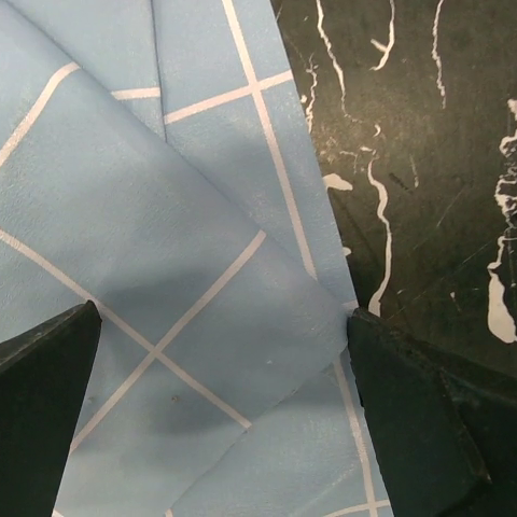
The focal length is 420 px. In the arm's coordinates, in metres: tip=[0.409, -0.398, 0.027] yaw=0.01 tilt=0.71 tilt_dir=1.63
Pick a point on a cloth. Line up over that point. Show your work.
Cloth: pixel (108, 153)
Spot straight below the gripper: (221, 311)
Gap right in the picture ≈ -0.039 m
Gap up in the picture ≈ 0.055 m
Picture right, in the arm's axes = (cos(yaw), sin(yaw)) = (cos(0.01), sin(0.01)) = (1.000, 0.010)
Picture up, in the arm's axes = (-sin(yaw), cos(yaw)) = (-0.010, 1.000)
Move = gap right × picture right + gap up × picture up = -0.039 × (1.000, 0.010) + 0.055 × (-0.010, 1.000) = (-0.040, 0.055) m
New position = tip + move = (0.409, -0.398) + (-0.040, 0.055) = (0.369, -0.343) m
Length of the move = √((-0.040)² + 0.055²) = 0.068 m
Lined up to begin with (within 0.02 m)? 0.068 ≥ 0.02, so no
